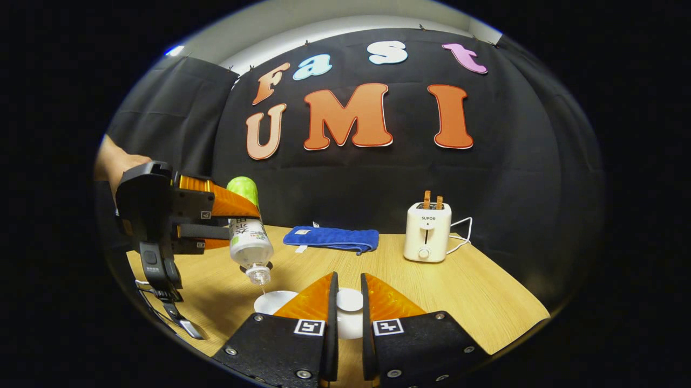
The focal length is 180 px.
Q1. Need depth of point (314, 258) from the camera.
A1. It's roughly 50.8 cm from the lens.

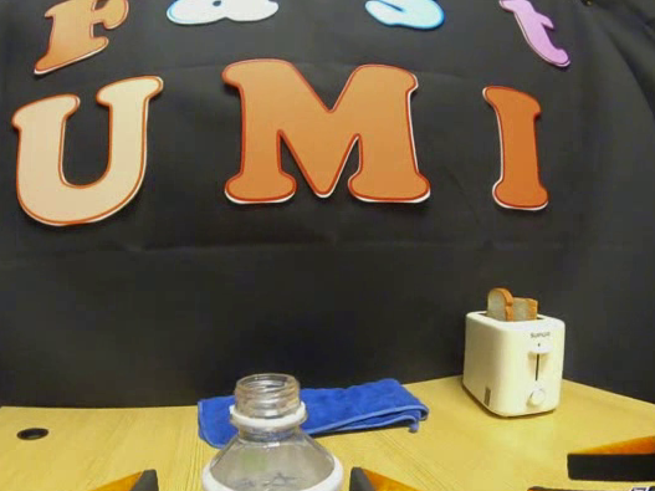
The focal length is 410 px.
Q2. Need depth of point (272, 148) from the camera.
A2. It's roughly 61.3 cm from the lens.

